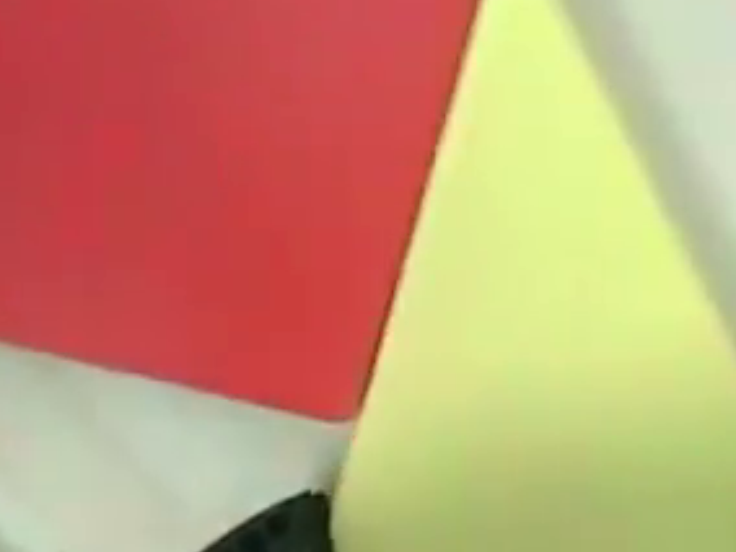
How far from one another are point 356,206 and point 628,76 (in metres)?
0.029

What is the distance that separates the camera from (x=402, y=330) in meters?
0.122

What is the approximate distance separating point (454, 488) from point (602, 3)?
0.182 feet

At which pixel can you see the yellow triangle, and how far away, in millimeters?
[542, 408], 126 millimeters

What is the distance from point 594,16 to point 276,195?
0.034m

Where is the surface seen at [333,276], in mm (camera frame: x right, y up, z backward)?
(-4, 0, -119)

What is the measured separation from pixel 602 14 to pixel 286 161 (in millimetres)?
33

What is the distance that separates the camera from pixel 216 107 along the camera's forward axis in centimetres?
11.1

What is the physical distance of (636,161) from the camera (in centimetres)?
11.2

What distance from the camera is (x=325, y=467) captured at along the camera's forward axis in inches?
5.31

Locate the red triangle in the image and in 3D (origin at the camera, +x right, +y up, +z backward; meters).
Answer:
(141, 120), at (-0.021, 0.014, -0.113)

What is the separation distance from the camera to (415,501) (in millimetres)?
133

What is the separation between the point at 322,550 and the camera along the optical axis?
12.3 cm

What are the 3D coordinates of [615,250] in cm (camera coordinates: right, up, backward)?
(2.5, 0.3, -11.6)

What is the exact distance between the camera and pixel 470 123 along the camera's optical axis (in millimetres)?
111

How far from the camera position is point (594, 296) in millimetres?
119
